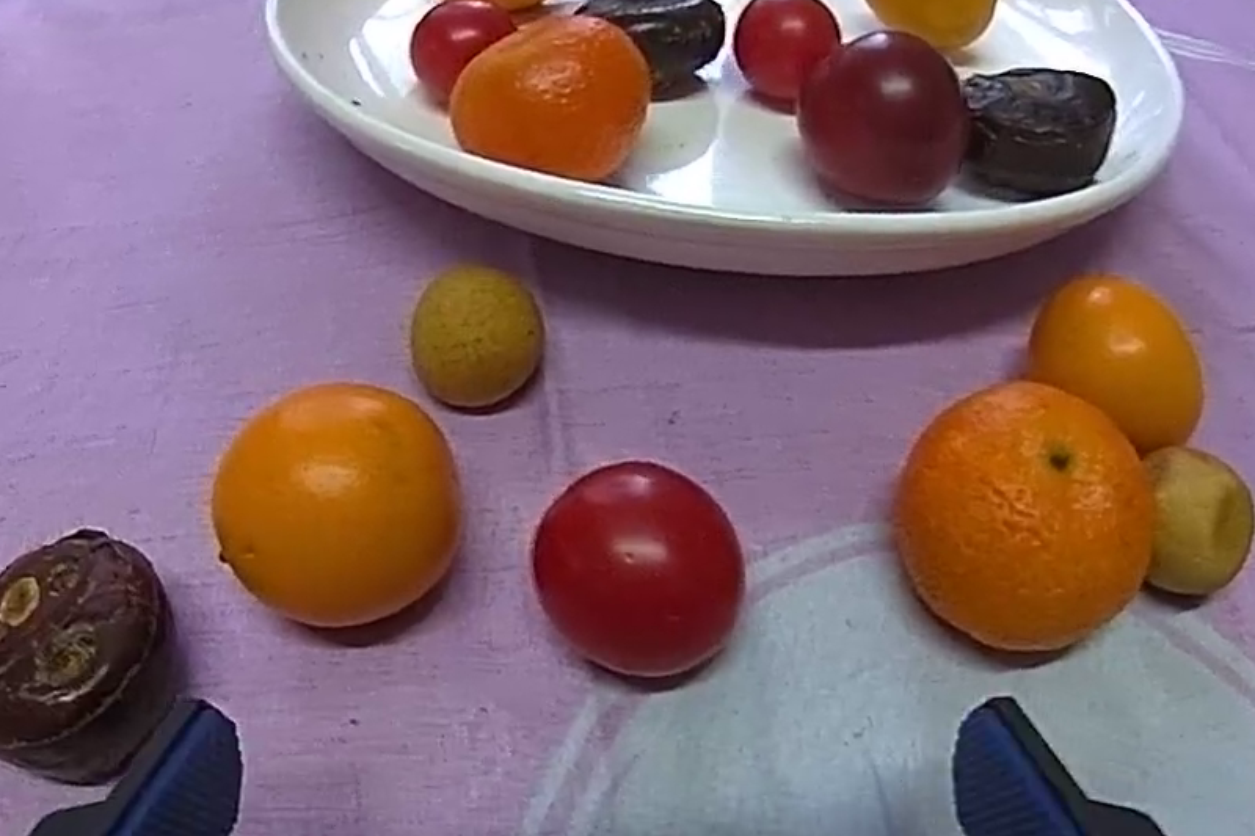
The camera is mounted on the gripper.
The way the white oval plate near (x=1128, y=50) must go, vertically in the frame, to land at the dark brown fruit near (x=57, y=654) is down.
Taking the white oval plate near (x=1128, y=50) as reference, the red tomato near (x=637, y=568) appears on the left side in the photo.
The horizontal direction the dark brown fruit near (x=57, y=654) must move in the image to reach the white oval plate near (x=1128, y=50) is right.
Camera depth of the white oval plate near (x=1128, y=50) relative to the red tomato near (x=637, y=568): farther.
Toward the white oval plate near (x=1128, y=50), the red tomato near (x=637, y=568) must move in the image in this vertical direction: up.
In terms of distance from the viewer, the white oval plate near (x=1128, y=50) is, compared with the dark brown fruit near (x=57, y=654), farther.
